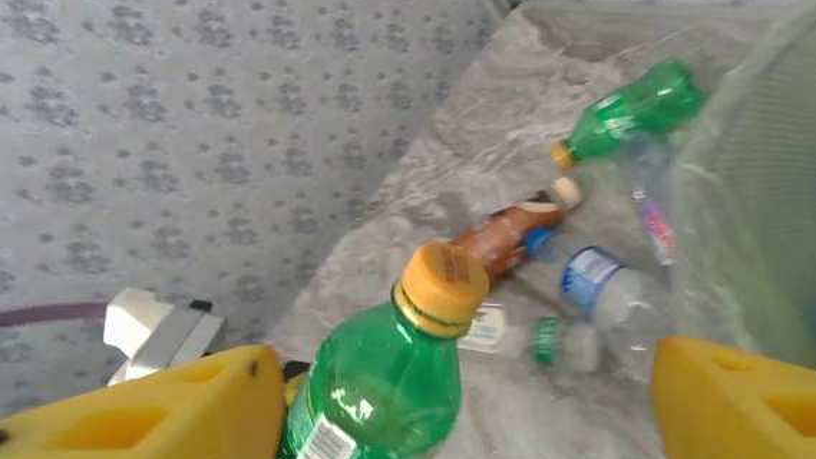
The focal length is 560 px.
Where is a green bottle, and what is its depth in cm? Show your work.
Location: (370, 416)
Opposite edges: (318, 351), (455, 418)
Apparent size = √((455 − 318)² + (418 − 351)²) = 153 px
Physical size ≈ 5.8 cm
Distance from the camera = focal length × physical size / apparent size = 560 × 5.8 / 153 = 21.2 cm
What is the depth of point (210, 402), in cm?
7.0
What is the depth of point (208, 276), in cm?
72.2
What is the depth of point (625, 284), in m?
0.444
